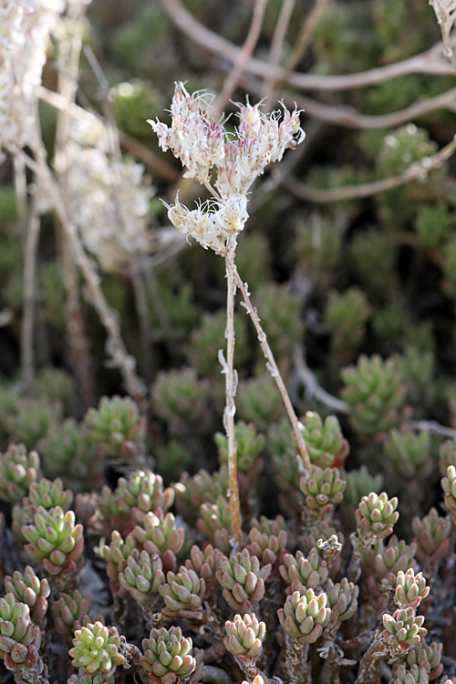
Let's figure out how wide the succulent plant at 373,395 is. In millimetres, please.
17 millimetres.
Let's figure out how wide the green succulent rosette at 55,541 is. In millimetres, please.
13 millimetres.
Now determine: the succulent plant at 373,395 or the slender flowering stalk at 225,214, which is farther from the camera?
The succulent plant.
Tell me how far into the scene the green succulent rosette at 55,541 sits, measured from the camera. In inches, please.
8.7 inches.
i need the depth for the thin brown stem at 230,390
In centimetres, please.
21.2 centimetres.
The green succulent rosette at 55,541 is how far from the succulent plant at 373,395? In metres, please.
0.101 metres.
